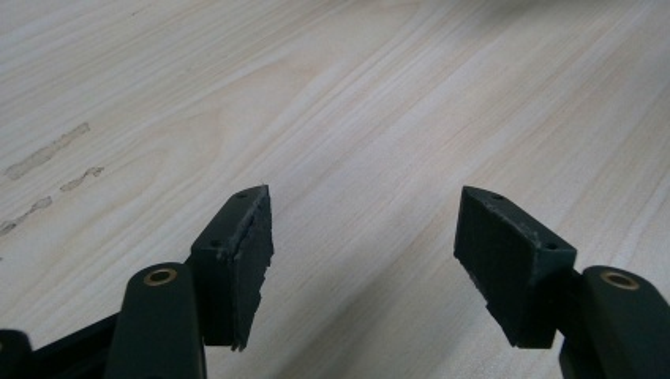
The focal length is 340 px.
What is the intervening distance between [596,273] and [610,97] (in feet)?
0.512

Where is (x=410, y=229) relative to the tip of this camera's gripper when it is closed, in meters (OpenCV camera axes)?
(0.022, 0.009, 0.030)

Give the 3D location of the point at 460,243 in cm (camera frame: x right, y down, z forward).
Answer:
(3.6, 1.5, 9.7)

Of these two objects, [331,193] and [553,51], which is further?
[553,51]

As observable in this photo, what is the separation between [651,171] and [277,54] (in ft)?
0.623

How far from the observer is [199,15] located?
197mm

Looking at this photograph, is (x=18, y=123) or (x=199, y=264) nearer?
(x=199, y=264)

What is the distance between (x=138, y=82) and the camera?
6.92 inches

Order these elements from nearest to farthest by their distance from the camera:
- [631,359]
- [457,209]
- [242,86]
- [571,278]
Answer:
[631,359] → [571,278] → [457,209] → [242,86]

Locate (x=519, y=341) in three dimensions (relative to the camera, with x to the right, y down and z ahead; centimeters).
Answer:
(3.9, 3.2, 7.3)

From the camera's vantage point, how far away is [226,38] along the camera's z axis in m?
0.189

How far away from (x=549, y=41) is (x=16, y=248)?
276 mm

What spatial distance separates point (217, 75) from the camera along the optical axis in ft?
0.584

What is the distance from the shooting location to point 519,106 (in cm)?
17.1

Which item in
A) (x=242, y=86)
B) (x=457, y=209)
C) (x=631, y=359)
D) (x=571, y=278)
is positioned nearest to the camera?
(x=631, y=359)

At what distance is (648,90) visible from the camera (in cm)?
17.6

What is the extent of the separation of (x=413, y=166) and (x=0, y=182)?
0.184 m

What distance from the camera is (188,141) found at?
0.528ft

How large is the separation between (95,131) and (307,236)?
115mm

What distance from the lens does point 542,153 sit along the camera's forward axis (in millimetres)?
160

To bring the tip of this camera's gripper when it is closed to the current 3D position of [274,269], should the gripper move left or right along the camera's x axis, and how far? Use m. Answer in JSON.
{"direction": "left", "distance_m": 0.034}

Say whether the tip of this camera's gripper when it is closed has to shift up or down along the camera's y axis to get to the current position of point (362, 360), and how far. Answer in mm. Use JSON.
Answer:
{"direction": "down", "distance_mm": 54}

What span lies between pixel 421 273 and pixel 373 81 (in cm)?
9.9

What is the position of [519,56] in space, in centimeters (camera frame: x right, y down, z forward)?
(10.0, -7.3, 18.5)

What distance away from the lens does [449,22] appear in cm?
19.5

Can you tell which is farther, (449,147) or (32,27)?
(32,27)

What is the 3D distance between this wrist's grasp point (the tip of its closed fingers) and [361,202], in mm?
35
